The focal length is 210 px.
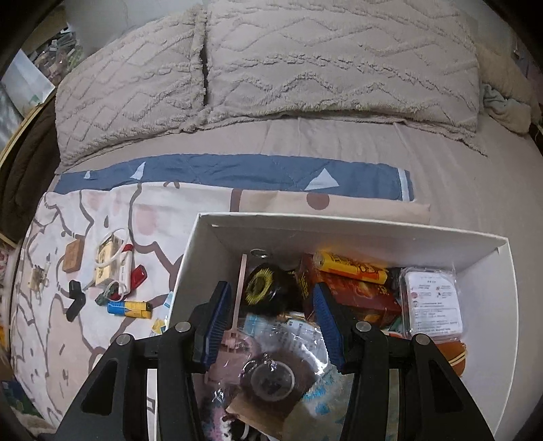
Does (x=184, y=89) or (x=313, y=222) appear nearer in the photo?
(x=313, y=222)

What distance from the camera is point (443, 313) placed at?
0.426 ft

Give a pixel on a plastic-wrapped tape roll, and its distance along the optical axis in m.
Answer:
[271, 376], 0.116 m

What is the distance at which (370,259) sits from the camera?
163 mm

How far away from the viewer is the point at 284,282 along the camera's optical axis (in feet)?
0.539

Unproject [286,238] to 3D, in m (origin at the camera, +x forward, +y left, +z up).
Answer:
(0.155, -0.010, -0.003)

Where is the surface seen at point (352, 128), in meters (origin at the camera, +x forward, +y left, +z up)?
(0.332, -0.145, 0.195)

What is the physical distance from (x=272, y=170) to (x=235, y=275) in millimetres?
153

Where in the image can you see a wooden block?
(73, 260)

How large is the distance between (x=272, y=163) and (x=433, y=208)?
24.2 centimetres

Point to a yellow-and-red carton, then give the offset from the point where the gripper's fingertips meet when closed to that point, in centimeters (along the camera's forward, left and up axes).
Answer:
(349, 267), offset (2.6, -5.8, 1.0)

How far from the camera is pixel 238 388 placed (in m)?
0.122

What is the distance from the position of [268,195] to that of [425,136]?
35.1cm

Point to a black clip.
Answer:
(76, 298)

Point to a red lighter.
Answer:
(138,275)

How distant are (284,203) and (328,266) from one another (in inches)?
3.98

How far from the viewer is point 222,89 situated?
1.207 ft

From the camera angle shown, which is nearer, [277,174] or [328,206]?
[328,206]

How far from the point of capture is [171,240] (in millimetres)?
252

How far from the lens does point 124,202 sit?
0.284 metres

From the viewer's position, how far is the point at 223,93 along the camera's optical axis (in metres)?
0.370

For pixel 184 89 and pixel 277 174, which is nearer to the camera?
pixel 277 174
